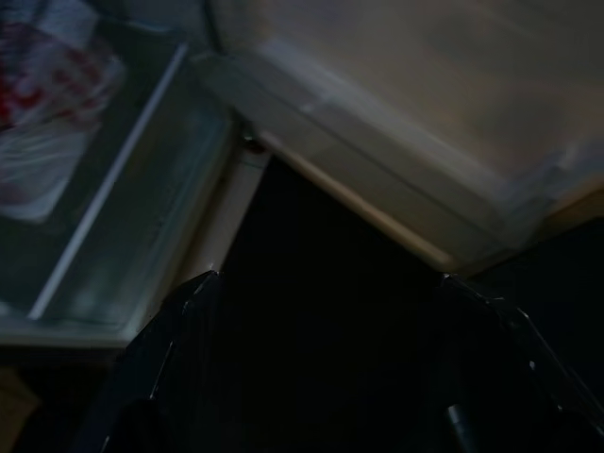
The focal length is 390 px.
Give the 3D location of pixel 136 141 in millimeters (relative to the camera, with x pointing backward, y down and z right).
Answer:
(-436, -96, -191)

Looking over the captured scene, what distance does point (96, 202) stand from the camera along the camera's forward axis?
16.52 inches

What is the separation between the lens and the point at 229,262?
724 mm

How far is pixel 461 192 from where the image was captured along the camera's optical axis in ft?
1.48

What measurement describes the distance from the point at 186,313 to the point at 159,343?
0.036ft

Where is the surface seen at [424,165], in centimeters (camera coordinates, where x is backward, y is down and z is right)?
(-45.7, -7.2, 14.1)

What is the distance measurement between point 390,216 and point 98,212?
34.8 centimetres

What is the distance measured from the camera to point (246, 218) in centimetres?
74.0

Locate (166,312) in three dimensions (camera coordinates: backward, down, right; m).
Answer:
(-0.085, 0.019, -0.030)

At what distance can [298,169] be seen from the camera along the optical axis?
590 millimetres

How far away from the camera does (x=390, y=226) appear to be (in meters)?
0.51

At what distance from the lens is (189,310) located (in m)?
0.09

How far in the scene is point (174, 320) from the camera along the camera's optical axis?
82mm

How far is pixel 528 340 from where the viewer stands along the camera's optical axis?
73mm
